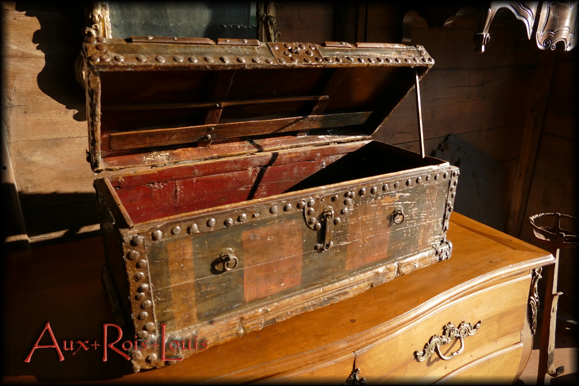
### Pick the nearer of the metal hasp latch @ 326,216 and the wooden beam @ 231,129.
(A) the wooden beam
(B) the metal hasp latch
B

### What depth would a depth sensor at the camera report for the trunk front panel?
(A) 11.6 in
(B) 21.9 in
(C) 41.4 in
C

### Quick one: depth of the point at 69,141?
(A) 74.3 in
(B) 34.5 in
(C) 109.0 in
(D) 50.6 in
D

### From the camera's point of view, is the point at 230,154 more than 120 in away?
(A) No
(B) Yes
A

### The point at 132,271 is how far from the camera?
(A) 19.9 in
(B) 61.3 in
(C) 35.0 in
C

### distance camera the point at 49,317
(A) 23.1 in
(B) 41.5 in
B

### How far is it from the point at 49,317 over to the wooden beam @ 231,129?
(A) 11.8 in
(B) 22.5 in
B

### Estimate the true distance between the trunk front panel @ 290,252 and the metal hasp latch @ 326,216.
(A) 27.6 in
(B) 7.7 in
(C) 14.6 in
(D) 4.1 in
D

